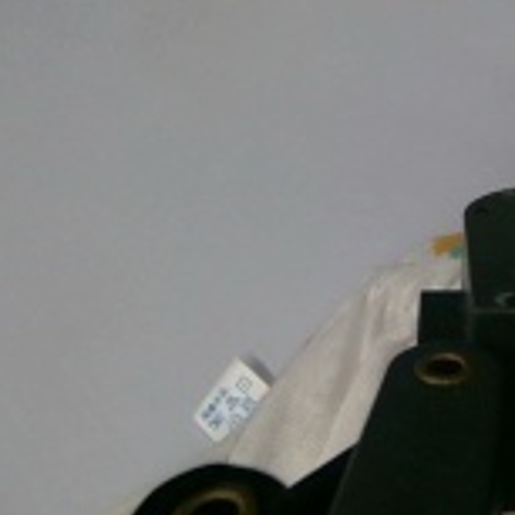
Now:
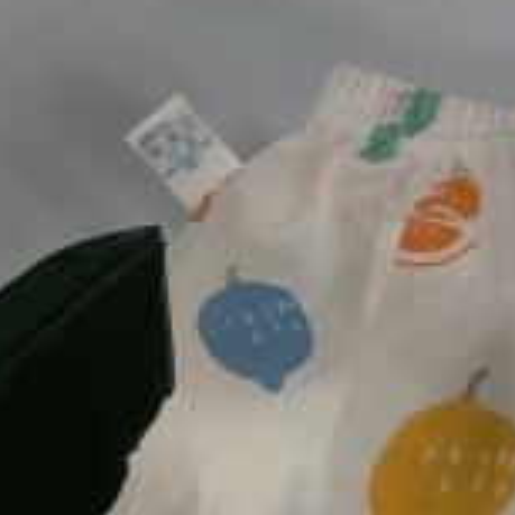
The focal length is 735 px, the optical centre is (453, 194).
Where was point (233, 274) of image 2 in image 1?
out of view
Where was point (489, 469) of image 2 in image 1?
out of view
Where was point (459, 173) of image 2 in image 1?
out of view
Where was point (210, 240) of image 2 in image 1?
out of view
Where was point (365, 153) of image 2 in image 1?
hidden
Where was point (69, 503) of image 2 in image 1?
on the gripper
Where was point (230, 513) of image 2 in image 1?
out of view
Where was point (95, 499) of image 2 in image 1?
on the gripper
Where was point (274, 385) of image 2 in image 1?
out of view
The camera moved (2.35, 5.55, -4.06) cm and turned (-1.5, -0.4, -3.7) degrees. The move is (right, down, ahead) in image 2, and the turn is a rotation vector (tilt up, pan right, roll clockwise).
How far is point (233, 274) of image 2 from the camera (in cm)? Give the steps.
Match in image 1: out of view, so can't triangulate
Depth by eye ≈ 18.9 cm
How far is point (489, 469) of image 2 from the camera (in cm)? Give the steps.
Match in image 1: out of view, so can't triangulate
Depth by eye ≈ 14.4 cm
